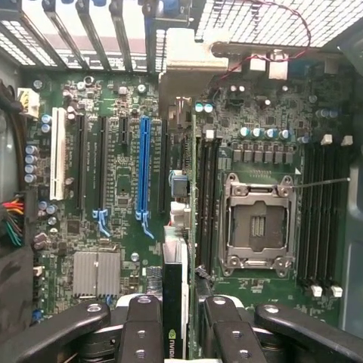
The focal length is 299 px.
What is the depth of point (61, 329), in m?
0.09
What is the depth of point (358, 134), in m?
0.28
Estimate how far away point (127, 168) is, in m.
0.29
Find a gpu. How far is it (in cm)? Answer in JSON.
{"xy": [175, 283], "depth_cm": 12.4}
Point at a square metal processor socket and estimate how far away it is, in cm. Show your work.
Location: (258, 226)
Endpoints: (256, 268), (259, 184)
Span in the image = sqrt((259 - 256)**2 + (268 - 184)**2) = 84 px
Real span ~ 8.3 cm
Distance from the camera = focal length * real span / span in the image = 299 * 8.3 / 84 = 29.5 cm
